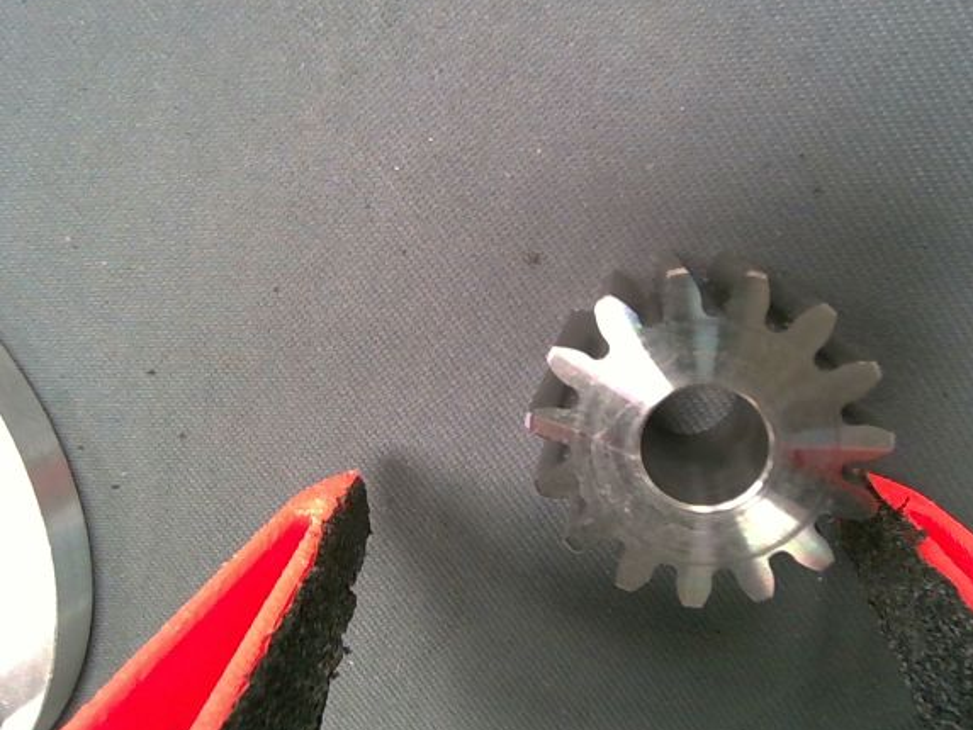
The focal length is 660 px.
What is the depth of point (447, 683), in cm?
11.5
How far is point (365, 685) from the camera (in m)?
0.12
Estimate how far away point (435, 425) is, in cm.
10.6
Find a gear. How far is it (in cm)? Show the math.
Pixel: (651, 486)
Opposite edges: (619, 540), (821, 303)
Size in the image = √((821 − 619)² + (540 − 303)²) = 311 px
True size ≈ 3.7 cm
Distance = focal length × true size / size in the image = 660 × 3.7 / 311 = 7.9 cm
